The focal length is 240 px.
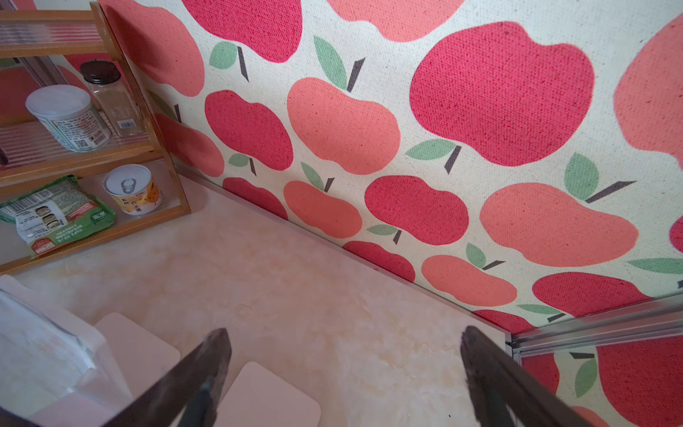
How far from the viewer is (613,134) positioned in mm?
268

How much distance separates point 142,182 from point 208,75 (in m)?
0.244

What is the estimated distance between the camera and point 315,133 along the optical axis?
414mm

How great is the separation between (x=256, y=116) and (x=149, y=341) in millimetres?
399

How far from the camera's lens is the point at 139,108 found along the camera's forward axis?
43.9 cm

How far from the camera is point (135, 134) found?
1.414 ft

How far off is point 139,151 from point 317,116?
0.321 m

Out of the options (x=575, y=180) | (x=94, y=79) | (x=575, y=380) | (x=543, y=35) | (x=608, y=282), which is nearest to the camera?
(x=543, y=35)

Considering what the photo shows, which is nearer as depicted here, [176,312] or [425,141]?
[425,141]

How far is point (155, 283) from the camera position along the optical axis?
1.474ft

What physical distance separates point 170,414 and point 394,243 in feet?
1.594

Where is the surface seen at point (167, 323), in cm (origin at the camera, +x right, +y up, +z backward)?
(-30.8, -19.3, -41.8)

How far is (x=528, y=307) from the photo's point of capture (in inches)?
19.65

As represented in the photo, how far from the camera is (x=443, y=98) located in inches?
12.10

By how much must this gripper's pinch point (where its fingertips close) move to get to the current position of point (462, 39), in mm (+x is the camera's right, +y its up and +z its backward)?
(131, 222, -167)

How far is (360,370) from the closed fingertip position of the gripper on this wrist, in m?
0.418

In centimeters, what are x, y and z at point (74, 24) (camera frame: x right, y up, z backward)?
(-40.6, 25.5, -35.8)

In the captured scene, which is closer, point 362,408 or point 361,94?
point 361,94

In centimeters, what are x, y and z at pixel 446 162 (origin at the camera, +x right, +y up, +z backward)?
(15.7, 6.3, -36.3)

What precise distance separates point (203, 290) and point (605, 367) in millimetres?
735

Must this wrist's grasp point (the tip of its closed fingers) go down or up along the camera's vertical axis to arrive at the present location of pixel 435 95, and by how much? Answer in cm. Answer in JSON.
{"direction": "up", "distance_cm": 18.5}

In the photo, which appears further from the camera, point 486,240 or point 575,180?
point 486,240

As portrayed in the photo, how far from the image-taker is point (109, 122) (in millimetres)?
408

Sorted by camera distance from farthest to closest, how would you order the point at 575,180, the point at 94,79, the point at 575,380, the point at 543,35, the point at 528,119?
the point at 575,380
the point at 94,79
the point at 575,180
the point at 528,119
the point at 543,35

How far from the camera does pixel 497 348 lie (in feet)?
0.265

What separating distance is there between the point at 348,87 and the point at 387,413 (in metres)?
0.505

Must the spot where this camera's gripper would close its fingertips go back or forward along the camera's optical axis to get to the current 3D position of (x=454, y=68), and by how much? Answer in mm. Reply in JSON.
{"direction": "forward", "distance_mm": 188}
